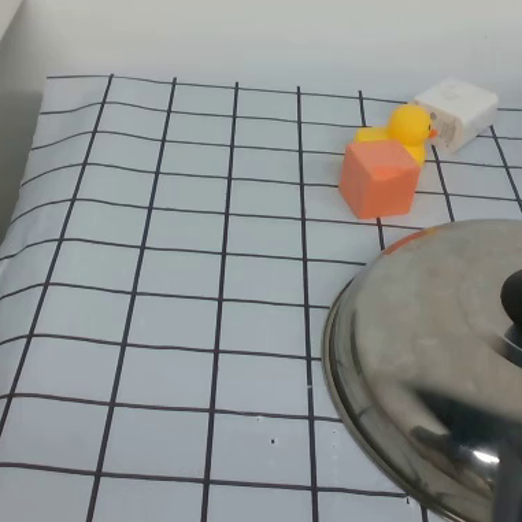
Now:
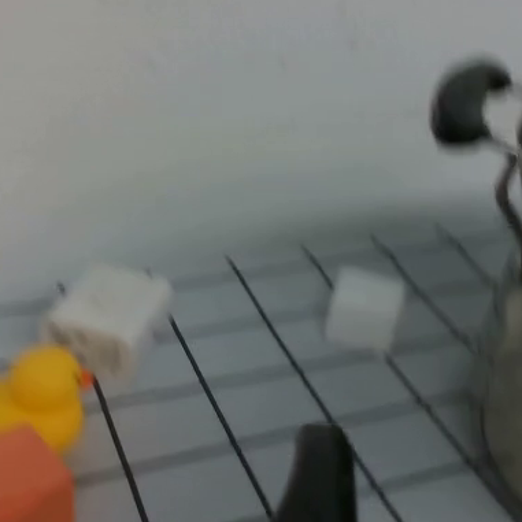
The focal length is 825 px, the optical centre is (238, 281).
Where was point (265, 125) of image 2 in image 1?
out of view
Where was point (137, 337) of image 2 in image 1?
[470, 121]
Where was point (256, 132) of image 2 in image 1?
out of view
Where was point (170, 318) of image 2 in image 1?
[491, 128]
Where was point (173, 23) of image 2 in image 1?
out of view
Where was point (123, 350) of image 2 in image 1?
[458, 127]
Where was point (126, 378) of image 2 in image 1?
[454, 151]
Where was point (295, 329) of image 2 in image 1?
out of view
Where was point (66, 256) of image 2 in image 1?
[428, 76]
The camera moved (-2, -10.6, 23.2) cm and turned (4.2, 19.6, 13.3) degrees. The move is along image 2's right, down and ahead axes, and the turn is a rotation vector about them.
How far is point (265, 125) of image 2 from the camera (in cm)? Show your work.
In image 1: out of view, so can't triangulate
Estimated depth ~ 47.0 cm
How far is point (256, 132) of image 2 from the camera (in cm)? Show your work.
In image 1: out of view, so can't triangulate
Estimated depth ~ 47.0 cm
